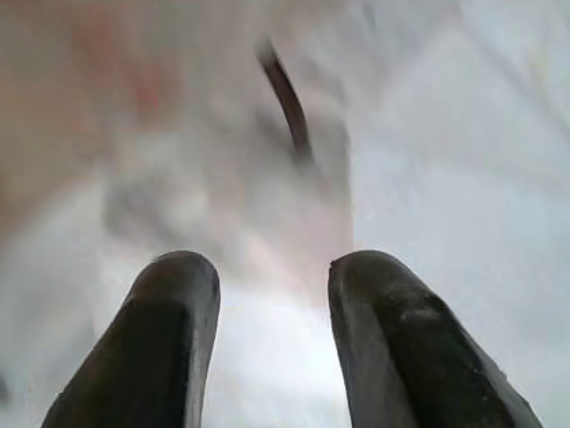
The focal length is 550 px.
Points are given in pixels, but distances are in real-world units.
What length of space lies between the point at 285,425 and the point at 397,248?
0.858 ft

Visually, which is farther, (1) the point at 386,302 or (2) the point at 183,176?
(2) the point at 183,176

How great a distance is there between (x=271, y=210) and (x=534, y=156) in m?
0.39

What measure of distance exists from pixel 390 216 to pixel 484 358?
666 mm

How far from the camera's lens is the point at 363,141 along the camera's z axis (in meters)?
0.74

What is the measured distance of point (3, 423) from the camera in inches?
24.21

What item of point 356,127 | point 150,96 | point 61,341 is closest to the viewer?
point 150,96

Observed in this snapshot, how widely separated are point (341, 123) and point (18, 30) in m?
0.52

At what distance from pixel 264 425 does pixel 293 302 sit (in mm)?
151

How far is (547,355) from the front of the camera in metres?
0.71

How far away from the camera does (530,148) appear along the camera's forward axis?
801mm

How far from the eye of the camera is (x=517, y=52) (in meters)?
0.84

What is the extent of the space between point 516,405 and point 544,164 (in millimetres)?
813

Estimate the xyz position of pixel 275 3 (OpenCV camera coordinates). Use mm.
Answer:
(-9, -160, 425)

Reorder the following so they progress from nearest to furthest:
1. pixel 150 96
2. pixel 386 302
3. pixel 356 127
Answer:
pixel 386 302
pixel 150 96
pixel 356 127

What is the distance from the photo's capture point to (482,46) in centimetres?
82.9

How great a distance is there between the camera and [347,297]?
92mm

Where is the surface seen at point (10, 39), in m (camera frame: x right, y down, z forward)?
(-0.136, -0.086, 0.264)

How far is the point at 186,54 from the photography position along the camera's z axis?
393mm

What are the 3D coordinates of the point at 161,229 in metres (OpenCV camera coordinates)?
(-0.158, 0.020, 0.685)

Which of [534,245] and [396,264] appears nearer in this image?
[396,264]

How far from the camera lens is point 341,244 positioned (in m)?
0.70

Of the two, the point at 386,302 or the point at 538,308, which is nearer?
the point at 386,302
